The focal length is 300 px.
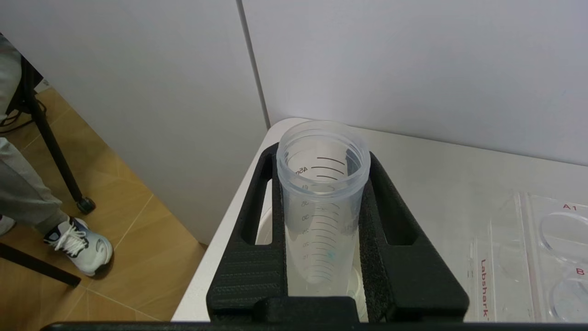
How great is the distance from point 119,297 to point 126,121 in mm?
790

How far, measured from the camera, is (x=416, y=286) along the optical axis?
6.6 cm

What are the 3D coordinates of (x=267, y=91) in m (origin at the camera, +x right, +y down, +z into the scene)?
(-0.026, -0.078, 0.324)

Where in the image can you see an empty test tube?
(321,184)

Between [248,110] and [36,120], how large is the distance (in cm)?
118.2

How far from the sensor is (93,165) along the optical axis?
1430mm

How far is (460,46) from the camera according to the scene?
216 millimetres

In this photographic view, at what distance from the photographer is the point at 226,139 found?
44.9 centimetres

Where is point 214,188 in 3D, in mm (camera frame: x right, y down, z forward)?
(-165, 54, 639)

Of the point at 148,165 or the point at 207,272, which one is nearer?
the point at 207,272

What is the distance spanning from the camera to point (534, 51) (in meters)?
0.203

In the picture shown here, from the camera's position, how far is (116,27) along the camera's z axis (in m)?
0.340

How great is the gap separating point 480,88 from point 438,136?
0.212 feet

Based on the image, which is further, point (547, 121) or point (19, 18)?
point (19, 18)

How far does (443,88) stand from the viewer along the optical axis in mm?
249

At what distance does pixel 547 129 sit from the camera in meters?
0.245

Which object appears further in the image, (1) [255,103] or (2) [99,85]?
(2) [99,85]

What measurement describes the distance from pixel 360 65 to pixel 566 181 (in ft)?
0.658
